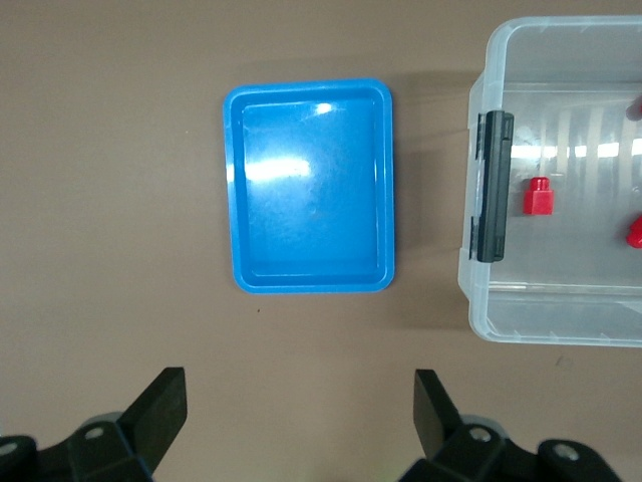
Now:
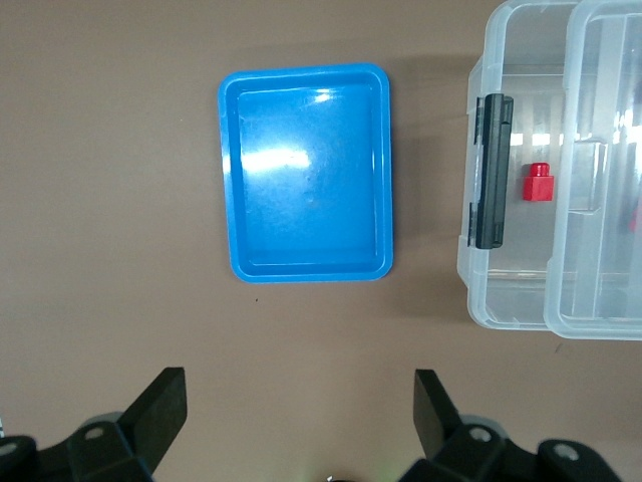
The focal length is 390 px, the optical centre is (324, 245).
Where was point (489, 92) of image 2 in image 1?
[490, 109]
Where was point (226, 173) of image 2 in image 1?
[230, 184]
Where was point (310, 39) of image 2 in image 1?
[314, 55]
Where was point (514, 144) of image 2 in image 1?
[513, 158]
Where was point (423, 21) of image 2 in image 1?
[425, 38]
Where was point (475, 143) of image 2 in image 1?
[477, 158]
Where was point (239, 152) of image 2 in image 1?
[243, 163]
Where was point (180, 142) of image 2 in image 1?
[184, 153]
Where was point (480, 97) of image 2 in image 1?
[482, 114]
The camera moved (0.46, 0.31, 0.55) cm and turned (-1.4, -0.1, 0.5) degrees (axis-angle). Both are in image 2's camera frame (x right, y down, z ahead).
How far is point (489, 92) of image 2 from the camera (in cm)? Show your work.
Match in image 1: (490, 109)
Lens distortion: small
Without the rotation = (490, 109) rotated by (1.4, 0.1, -0.5) degrees = (491, 97)
Parallax in y = 97 - 92 = 5 px, too small to triangulate
Depth ≈ 44.1 cm
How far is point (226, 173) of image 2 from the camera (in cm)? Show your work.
Match in image 1: (230, 184)
Lens distortion: small
Without the rotation = (230, 184) rotated by (1.4, 0.1, -0.5) degrees = (230, 175)
Parallax in x = 230 - 226 = 4 px, too small to triangulate
Depth ≈ 61.3 cm
